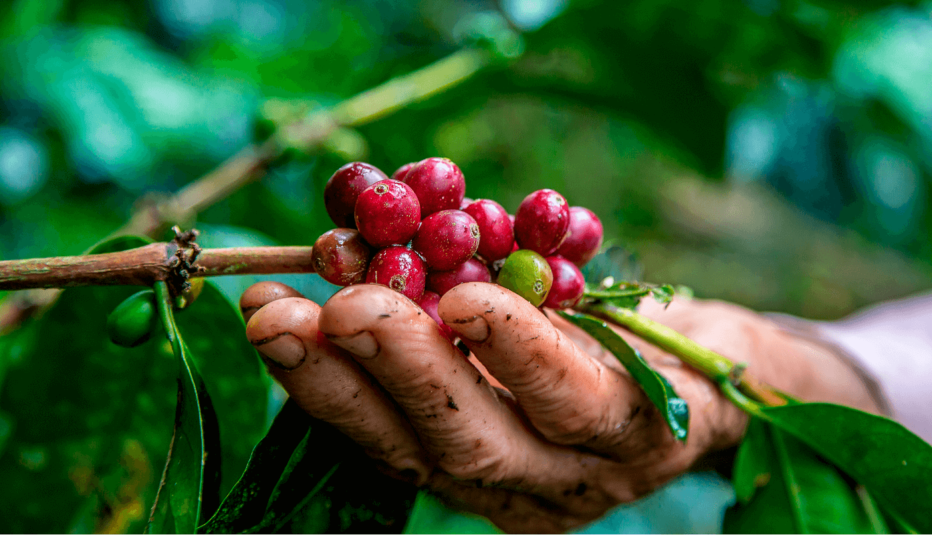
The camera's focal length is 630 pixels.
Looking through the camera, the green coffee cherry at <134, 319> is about 5.4 inches away.
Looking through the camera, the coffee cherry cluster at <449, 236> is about 5.3 inches away.
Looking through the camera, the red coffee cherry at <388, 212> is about 5.1 inches away.
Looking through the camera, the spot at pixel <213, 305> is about 6.5 inches away.
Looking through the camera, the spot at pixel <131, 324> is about 5.4 inches away.
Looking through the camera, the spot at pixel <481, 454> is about 5.8 inches away.
